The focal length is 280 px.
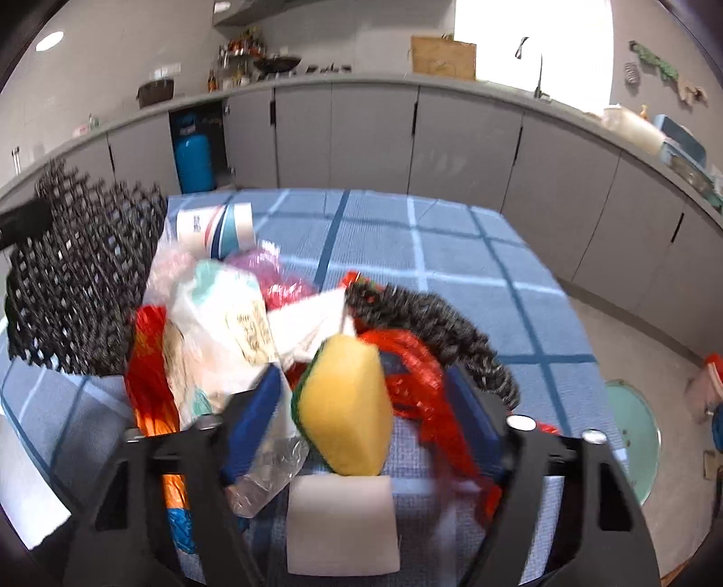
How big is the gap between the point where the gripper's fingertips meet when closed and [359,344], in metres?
0.015

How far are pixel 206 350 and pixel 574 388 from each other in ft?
0.906

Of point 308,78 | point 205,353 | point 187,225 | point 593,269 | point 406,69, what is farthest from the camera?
point 406,69

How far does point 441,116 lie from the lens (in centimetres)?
91.7

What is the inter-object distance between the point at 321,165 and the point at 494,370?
143.7 cm

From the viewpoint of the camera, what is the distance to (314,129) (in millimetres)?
1218

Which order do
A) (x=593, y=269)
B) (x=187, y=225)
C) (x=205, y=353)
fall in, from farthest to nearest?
(x=593, y=269)
(x=187, y=225)
(x=205, y=353)

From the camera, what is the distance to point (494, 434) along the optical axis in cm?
6.6

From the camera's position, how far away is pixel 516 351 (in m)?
0.218

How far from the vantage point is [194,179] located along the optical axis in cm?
150.3

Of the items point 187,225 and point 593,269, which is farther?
point 593,269

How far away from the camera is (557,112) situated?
0.652 m

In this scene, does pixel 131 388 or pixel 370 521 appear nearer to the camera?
pixel 370 521

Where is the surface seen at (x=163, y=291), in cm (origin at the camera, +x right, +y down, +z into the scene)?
(-16.0, -0.5, 18.4)

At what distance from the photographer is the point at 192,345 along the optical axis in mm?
125

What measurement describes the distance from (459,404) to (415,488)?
0.286 ft

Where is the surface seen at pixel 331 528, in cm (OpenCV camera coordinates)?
(-1.4, 10.9, 9.7)

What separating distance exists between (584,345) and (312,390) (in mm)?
273

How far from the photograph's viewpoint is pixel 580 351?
0.699ft

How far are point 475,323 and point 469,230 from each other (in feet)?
0.631

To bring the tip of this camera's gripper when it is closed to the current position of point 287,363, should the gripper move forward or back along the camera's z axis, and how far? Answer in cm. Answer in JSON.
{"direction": "forward", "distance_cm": 3.1}

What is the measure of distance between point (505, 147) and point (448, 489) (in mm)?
1123

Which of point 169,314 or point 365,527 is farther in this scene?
point 169,314

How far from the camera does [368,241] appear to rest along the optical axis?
33.5cm

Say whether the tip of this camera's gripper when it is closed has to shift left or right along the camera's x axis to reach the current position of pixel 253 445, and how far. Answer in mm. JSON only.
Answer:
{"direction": "left", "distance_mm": 37}

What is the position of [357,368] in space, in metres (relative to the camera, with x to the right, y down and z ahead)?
(-0.002, 0.032, 0.122)

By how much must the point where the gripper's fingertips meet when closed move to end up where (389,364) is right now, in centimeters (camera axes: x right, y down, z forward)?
(1.5, 0.2, 2.7)
